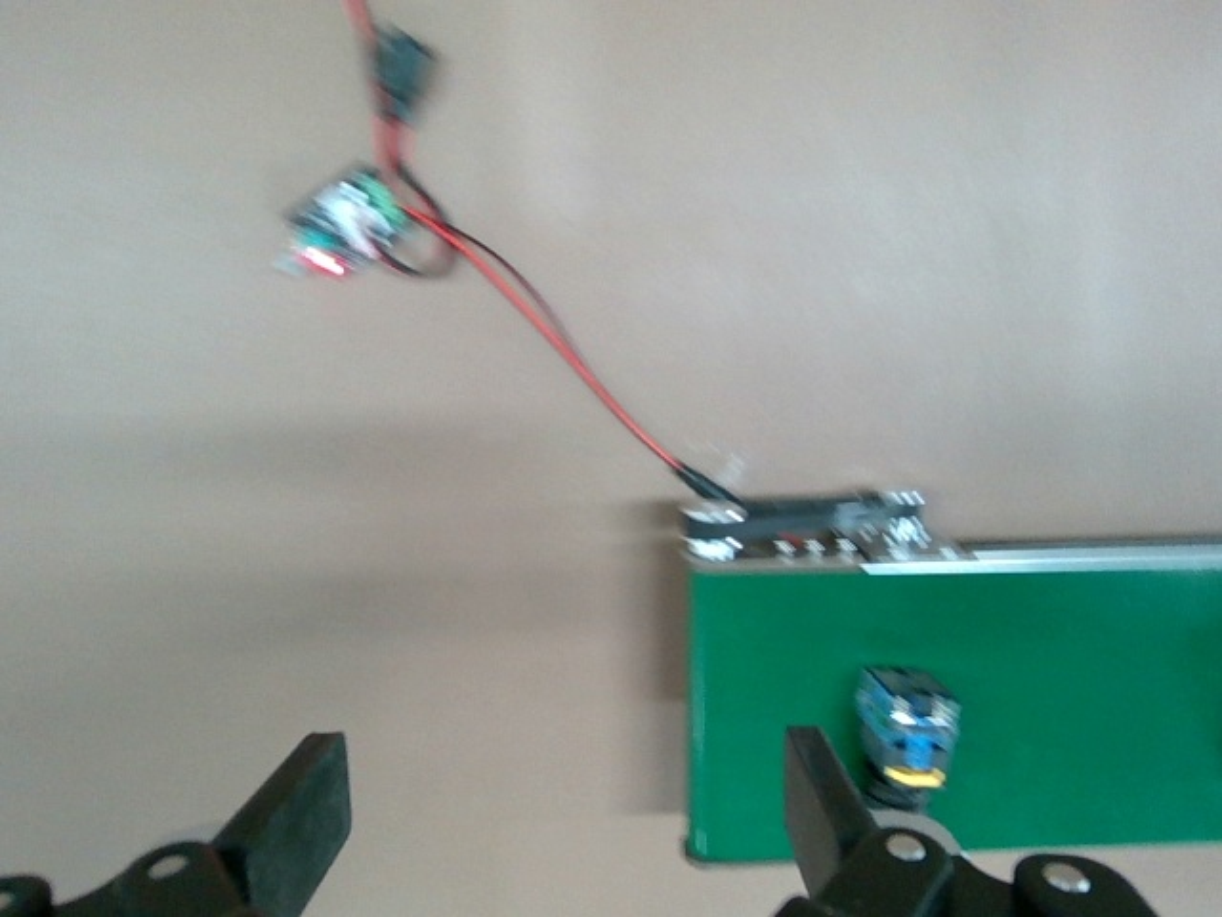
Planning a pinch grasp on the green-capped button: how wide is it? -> 4.3 cm.
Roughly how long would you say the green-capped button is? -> 6.8 cm.
